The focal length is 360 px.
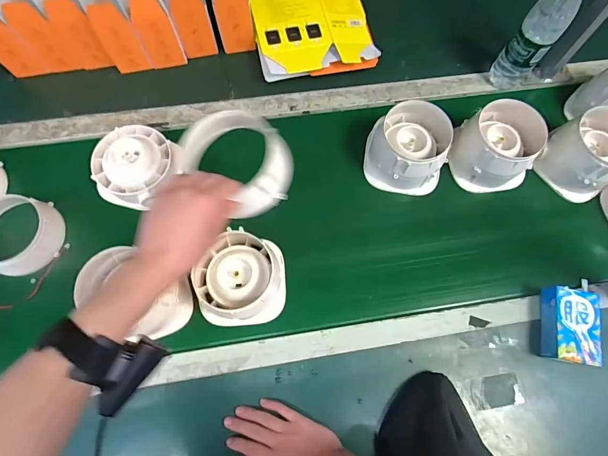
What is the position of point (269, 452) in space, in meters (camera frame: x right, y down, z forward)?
(-0.046, 0.297, 0.482)

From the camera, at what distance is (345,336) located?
0.559 metres

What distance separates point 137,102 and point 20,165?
235 mm

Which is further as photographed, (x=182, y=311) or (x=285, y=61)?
(x=285, y=61)

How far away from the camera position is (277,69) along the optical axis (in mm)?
653

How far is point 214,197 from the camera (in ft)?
1.180

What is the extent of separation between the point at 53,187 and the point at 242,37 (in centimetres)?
46.1

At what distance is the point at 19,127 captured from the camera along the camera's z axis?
26.11 inches

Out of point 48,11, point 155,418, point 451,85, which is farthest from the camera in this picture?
point 451,85

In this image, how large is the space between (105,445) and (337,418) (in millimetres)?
323

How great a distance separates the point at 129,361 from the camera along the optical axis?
0.336m

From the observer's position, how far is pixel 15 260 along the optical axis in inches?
22.40

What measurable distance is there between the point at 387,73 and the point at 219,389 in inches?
25.43

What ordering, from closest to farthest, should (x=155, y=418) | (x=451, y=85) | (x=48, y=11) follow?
(x=155, y=418) → (x=48, y=11) → (x=451, y=85)

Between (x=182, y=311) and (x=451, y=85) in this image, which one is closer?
(x=182, y=311)

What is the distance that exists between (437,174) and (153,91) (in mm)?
557

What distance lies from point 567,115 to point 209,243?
735 millimetres

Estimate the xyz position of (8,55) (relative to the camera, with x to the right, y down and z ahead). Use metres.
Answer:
(-0.521, -0.304, 0.649)

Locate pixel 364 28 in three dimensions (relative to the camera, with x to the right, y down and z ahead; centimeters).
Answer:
(11.8, -38.6, 70.0)

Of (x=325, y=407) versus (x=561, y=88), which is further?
(x=561, y=88)

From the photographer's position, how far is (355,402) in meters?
0.536

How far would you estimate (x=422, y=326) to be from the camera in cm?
55.6

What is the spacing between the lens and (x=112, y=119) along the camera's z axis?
684mm
